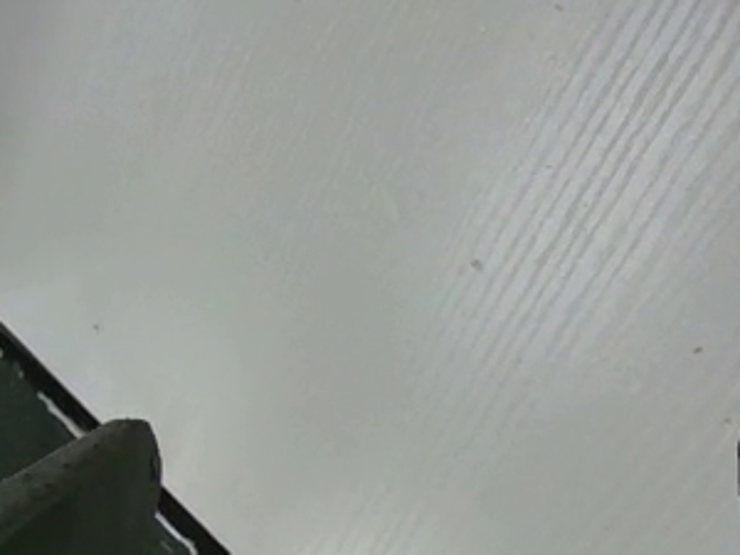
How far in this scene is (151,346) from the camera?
0.397 meters

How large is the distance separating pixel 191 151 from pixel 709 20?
181 millimetres

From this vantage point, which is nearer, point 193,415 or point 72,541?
point 72,541

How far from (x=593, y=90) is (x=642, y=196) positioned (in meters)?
0.032

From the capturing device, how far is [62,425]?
43.0cm

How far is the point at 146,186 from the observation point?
15.22 inches

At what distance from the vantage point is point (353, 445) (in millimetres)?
352

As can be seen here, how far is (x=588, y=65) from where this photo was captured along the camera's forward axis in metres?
0.288

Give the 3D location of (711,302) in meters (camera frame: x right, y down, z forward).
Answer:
(0.091, 0.007, 0.278)

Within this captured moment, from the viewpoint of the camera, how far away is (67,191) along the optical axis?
1.344 feet

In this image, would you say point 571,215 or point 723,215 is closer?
point 723,215

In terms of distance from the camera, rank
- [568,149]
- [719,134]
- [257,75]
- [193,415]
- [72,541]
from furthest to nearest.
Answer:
1. [193,415]
2. [257,75]
3. [568,149]
4. [719,134]
5. [72,541]

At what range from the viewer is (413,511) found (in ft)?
1.122

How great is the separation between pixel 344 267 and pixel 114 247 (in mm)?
102

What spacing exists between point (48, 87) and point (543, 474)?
0.233 meters

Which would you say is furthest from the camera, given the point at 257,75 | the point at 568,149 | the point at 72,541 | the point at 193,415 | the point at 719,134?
the point at 193,415

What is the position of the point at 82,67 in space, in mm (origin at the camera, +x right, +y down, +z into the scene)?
(-102, -75, 395)

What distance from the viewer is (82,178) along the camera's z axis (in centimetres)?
40.4

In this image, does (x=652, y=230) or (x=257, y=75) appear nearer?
(x=652, y=230)

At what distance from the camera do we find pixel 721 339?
27.7 centimetres

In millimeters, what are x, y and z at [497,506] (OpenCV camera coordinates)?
(40, 71, 324)

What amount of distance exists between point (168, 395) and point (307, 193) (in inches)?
3.99

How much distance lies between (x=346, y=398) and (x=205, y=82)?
0.115 meters
